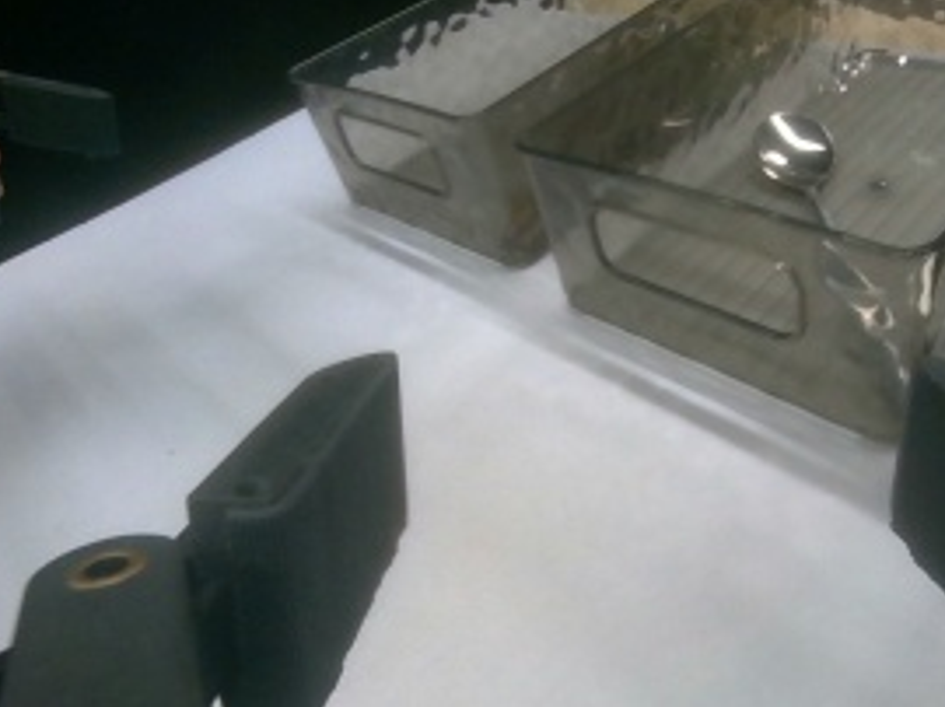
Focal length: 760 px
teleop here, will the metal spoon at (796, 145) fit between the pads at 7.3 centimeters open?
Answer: Yes
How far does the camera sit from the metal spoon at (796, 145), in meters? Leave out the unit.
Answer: 0.340
